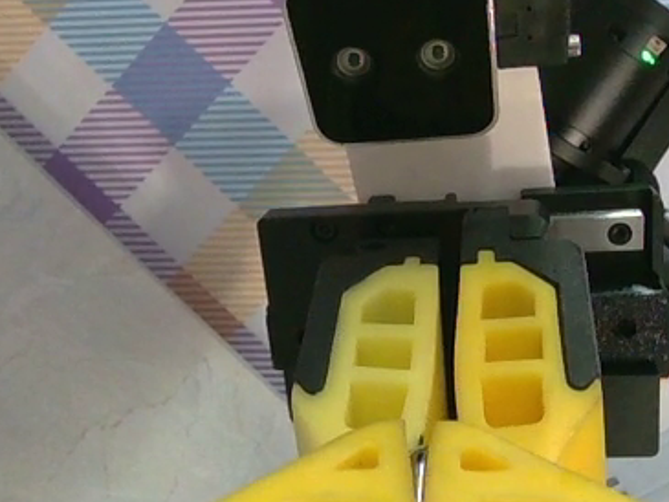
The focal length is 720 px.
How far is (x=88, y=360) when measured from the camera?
53.6 cm

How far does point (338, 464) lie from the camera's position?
0.268 feet

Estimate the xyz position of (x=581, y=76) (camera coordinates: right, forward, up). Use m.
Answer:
(0.078, 0.217, 0.055)

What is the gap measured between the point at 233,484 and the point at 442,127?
1.459ft

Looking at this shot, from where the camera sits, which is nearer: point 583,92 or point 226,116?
point 583,92

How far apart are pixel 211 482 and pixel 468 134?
0.433 m

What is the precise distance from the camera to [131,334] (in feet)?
1.951

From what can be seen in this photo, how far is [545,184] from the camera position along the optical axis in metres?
0.183

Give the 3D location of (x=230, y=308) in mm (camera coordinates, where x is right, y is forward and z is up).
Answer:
(-107, 775, -59)

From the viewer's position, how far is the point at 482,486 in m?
0.075

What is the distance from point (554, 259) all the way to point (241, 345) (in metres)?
0.653

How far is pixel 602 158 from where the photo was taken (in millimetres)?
227

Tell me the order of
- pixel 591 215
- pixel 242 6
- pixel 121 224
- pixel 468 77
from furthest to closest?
1. pixel 121 224
2. pixel 242 6
3. pixel 591 215
4. pixel 468 77

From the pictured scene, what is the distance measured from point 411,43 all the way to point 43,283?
48.4cm

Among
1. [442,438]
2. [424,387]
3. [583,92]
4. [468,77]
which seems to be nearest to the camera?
[442,438]

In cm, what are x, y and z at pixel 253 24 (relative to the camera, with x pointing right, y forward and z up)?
(-7.9, 70.9, 22.4)

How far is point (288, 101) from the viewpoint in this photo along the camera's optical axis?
71.9cm

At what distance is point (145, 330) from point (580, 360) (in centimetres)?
52.9

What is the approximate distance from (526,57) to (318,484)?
0.113m

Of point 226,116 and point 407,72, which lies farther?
point 226,116

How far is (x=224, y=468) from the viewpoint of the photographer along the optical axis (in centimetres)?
55.4

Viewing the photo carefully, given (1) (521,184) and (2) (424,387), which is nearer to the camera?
(2) (424,387)

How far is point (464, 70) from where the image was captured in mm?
148
